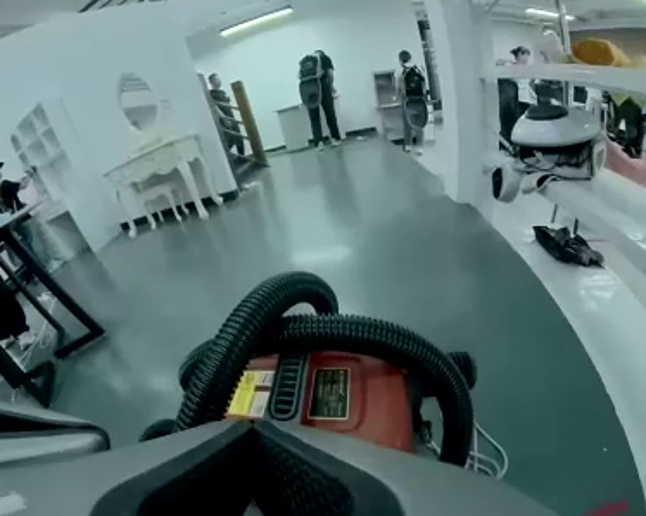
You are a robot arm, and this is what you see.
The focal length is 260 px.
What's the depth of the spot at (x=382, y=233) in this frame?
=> 1.419 m
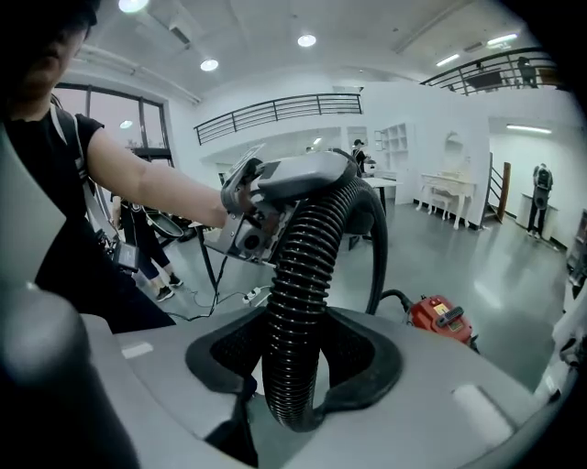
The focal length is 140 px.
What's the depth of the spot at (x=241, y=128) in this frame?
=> 3.894 m
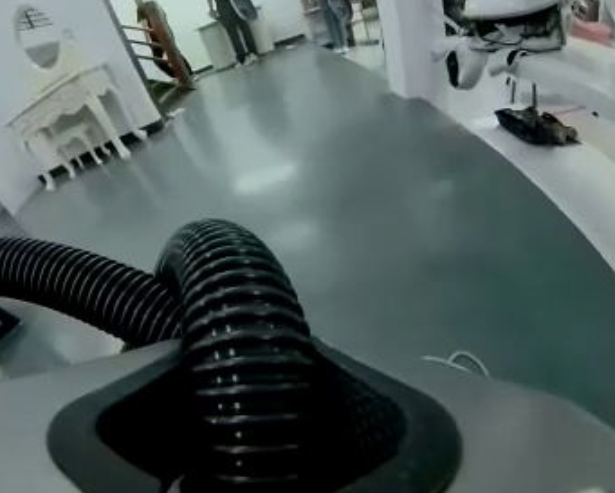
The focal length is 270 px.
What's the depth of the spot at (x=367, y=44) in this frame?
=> 3.511 m
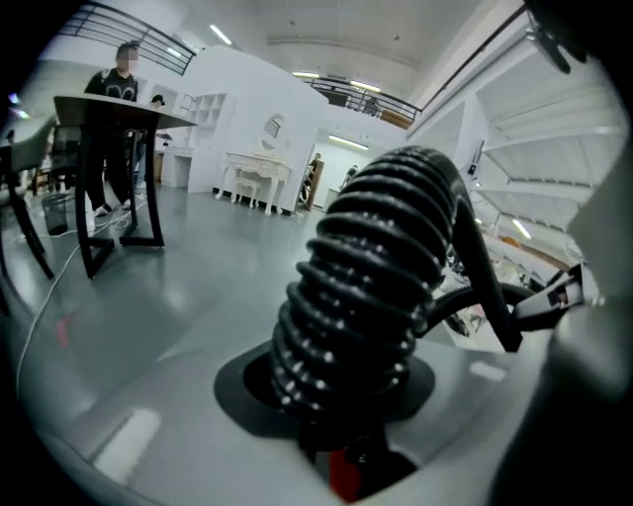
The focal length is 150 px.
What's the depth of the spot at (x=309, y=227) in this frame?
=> 2.183 m
